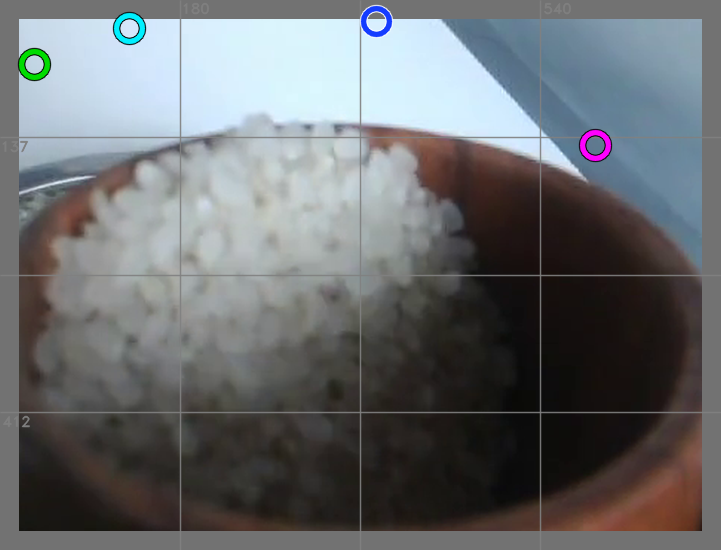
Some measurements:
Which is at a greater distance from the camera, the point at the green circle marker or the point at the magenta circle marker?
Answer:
The point at the magenta circle marker
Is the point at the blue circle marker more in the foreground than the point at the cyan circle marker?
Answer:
No
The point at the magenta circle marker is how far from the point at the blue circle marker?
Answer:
~134 millimetres
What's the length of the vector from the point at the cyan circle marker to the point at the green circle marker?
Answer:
~40 millimetres
